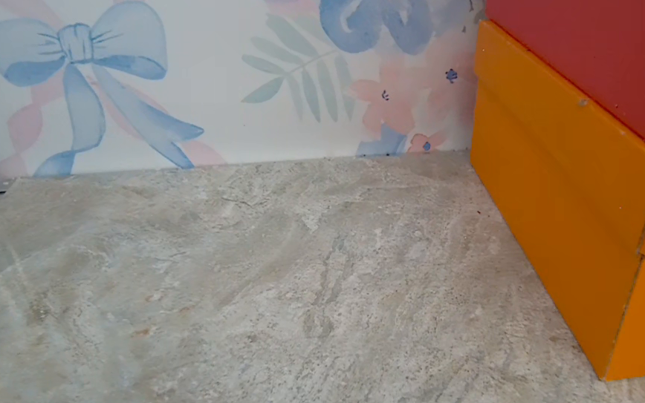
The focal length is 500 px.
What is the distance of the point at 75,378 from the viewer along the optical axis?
277 millimetres

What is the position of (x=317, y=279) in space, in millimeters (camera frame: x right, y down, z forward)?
(-1, 47, 322)

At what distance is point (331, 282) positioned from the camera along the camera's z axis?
319mm

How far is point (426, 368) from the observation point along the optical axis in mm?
253

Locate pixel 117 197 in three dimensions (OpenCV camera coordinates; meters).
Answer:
(-0.159, -0.002, 0.428)

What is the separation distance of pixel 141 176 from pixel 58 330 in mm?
174

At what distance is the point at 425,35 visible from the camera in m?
0.450

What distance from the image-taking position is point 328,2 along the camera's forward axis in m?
0.439

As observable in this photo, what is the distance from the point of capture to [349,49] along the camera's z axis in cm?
45.6

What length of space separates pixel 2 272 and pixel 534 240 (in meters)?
0.347

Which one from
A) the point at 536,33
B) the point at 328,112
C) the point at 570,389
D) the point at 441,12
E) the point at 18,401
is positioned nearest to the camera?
the point at 570,389

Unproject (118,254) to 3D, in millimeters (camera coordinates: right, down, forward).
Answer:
(-135, 35, 365)

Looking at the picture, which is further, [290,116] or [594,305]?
[290,116]

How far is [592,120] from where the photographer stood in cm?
22.2

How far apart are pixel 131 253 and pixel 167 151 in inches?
5.93

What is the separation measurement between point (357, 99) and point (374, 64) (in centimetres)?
3.4

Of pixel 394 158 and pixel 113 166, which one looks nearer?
pixel 394 158

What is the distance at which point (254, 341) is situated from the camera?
0.284m

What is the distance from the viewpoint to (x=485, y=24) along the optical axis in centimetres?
37.1

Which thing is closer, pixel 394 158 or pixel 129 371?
pixel 129 371

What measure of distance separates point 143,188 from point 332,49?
0.638ft

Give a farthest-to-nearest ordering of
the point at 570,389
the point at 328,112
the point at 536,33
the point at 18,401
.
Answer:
the point at 328,112
the point at 536,33
the point at 18,401
the point at 570,389

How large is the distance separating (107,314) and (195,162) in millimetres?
209
